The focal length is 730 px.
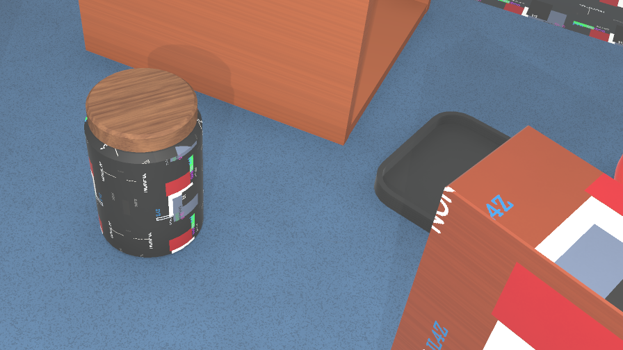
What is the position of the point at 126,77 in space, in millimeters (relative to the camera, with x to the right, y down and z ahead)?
(-120, -64, 472)

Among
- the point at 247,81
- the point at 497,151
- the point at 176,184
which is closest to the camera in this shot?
the point at 497,151

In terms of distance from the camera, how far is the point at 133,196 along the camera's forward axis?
1.533ft

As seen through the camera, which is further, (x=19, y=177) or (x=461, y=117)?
(x=461, y=117)

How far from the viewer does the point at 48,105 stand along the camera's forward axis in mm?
621

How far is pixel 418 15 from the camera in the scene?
756 mm

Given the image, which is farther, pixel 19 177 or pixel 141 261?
pixel 19 177

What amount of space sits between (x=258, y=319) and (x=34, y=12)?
41.4 centimetres

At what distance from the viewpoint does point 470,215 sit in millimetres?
278

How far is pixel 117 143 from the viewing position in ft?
1.44

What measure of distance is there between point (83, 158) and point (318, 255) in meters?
0.21

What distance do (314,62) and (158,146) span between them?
0.589 ft

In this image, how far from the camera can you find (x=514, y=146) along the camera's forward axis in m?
0.30

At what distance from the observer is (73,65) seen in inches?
26.08

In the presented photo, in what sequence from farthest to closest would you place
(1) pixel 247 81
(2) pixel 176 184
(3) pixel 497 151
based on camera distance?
(1) pixel 247 81 > (2) pixel 176 184 > (3) pixel 497 151

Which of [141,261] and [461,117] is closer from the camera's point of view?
[141,261]

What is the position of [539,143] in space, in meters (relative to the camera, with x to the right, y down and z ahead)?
(0.096, -0.013, 0.304)

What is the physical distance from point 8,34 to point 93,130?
302 mm

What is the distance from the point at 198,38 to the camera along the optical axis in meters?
0.61

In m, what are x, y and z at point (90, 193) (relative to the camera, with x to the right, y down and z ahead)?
(-0.170, 0.014, 0.557)

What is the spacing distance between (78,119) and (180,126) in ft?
0.67

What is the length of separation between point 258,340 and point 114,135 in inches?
6.44

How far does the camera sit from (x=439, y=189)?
1.942ft
